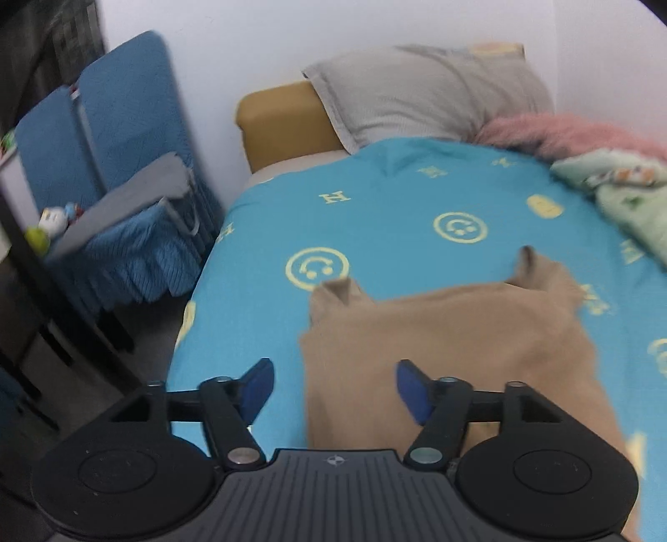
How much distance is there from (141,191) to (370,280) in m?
0.696

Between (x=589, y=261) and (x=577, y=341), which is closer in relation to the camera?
(x=577, y=341)

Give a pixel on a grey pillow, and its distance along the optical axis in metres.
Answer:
[425, 96], 0.609 metres

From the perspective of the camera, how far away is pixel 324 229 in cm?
43.8

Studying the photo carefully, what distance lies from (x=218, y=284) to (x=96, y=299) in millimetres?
604

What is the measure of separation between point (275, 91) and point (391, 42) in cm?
37.4

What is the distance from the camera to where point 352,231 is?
16.65 inches

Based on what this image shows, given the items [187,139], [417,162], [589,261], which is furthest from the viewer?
[187,139]

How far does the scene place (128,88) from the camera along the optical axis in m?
0.655

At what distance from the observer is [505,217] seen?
0.408 metres

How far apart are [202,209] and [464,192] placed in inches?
27.19

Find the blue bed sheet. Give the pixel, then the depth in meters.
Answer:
(396, 200), 0.471 meters

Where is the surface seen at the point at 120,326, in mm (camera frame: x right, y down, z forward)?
(-715, 120, 841)

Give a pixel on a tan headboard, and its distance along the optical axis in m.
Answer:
(279, 121), 0.705 m

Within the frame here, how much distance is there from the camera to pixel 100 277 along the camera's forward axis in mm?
645

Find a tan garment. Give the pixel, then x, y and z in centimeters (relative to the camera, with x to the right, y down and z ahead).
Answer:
[438,334], at (7.9, 3.5, 23.3)

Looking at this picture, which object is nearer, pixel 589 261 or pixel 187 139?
pixel 589 261

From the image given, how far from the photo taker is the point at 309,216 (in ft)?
1.553

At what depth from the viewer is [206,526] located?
0.124 feet

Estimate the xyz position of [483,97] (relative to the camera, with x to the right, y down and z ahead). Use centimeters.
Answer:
(37.3, -48.8, 61.2)

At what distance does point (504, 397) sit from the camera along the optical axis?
8.4cm
